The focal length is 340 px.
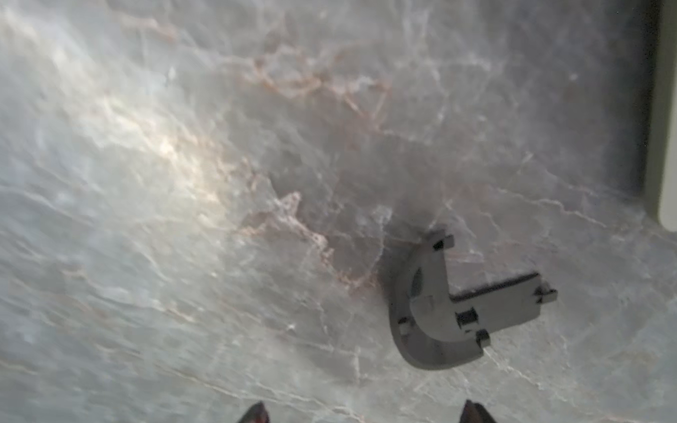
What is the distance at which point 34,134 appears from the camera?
0.263ft

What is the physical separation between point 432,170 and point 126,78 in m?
0.073

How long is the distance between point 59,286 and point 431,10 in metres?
0.115

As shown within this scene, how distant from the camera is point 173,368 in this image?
0.370ft

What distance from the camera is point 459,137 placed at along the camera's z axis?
3.36 inches

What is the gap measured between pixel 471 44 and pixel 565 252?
70mm

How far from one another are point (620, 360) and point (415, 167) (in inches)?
5.01

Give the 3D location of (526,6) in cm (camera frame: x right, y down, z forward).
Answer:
(4.2, -4.2, 7.4)

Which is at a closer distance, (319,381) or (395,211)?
(395,211)

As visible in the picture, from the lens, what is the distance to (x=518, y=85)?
81 mm

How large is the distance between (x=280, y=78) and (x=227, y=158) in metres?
0.022

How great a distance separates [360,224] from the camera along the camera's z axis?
94 millimetres

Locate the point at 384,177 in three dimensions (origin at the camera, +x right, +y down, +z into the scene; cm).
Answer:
(1.2, -0.8, 8.9)

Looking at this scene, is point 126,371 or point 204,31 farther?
point 126,371

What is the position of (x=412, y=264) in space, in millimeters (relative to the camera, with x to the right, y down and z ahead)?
(23, 15, 100)

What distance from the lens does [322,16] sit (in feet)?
0.240

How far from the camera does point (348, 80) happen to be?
3.09 inches

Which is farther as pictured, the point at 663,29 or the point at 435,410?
the point at 435,410

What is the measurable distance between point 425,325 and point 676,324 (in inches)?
4.20

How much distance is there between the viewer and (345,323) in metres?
0.110

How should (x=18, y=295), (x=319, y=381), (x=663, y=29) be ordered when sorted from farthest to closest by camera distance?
(x=319, y=381), (x=18, y=295), (x=663, y=29)

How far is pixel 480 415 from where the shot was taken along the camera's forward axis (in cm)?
8.2

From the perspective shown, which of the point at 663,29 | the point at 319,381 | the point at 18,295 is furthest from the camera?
the point at 319,381
